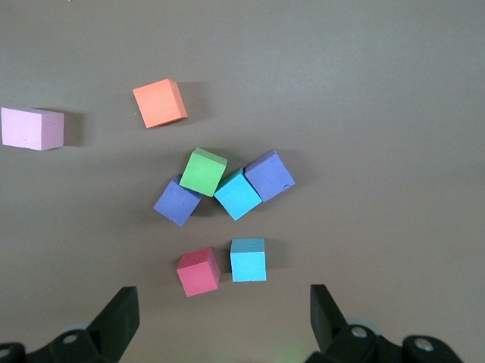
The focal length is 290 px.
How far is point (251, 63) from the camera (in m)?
0.494
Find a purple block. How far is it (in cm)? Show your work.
Pixel: (268, 175)
Endpoints: (252, 186), (284, 166)
Span in the image = sqrt((284 - 252)**2 + (186 - 166)**2) = 38 px
Physical span ~ 6.2 cm
Distance from the camera = focal length * physical span / span in the image = 290 * 6.2 / 38 = 47.3 cm
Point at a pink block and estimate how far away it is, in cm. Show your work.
Pixel: (198, 270)
Endpoints: (192, 251), (204, 291)
Span in the image = sqrt((204 - 192)**2 + (291 - 251)**2) = 42 px
Physical span ~ 7.8 cm
Distance from the camera = focal length * physical span / span in the image = 290 * 7.8 / 42 = 53.9 cm
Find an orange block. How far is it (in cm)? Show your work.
Pixel: (159, 98)
Endpoints: (140, 109), (181, 96)
Span in the image = sqrt((181 - 140)**2 + (109 - 96)**2) = 43 px
Physical span ~ 6.7 cm
Distance from the camera = focal length * physical span / span in the image = 290 * 6.7 / 43 = 45.2 cm
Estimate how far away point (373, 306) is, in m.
0.607
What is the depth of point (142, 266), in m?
0.591
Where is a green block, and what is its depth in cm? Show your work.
Pixel: (206, 166)
Endpoints: (187, 165), (220, 179)
Span in the image = sqrt((220 - 187)**2 + (179 - 165)**2) = 36 px
Physical span ~ 5.8 cm
Distance from the camera = focal length * physical span / span in the image = 290 * 5.8 / 36 = 46.7 cm
